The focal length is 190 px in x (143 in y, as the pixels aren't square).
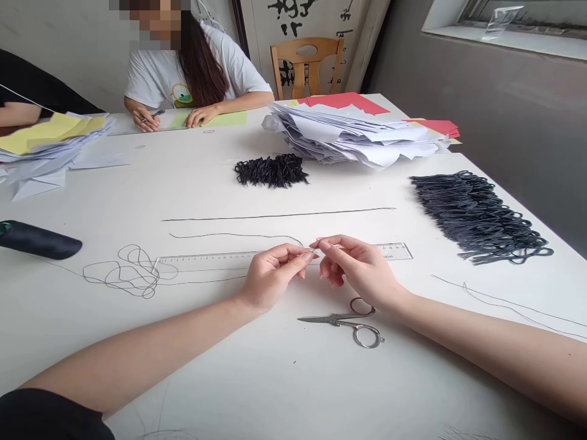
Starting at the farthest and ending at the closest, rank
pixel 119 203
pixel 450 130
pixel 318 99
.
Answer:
pixel 318 99
pixel 450 130
pixel 119 203

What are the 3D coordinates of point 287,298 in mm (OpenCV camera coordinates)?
(-9, 147, 271)

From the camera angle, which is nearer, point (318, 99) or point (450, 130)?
point (450, 130)

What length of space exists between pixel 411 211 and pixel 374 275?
0.769ft

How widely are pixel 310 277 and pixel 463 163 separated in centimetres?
49.7

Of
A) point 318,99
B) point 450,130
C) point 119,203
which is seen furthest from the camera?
point 318,99

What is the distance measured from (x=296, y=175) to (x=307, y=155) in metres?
0.103

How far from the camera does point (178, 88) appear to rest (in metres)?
0.758

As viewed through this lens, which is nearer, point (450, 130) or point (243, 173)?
point (243, 173)

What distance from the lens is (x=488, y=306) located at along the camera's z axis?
27.0cm

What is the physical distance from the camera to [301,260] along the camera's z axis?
0.242 meters

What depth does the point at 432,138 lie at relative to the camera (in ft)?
1.672

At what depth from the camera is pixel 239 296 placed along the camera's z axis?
22.6 centimetres

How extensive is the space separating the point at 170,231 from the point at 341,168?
1.359 ft

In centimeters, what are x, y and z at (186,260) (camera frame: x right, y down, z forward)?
(-18.3, 9.1, 31.5)

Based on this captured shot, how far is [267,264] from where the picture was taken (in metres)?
0.242

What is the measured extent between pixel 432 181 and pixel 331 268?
1.127ft

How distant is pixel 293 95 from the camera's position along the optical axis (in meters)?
1.282

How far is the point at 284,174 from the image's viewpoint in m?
0.426

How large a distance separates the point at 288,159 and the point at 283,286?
36.5 cm

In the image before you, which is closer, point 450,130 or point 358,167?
point 358,167

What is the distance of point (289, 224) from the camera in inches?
14.20

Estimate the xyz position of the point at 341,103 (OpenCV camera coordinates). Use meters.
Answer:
(0.176, -0.584, 0.748)
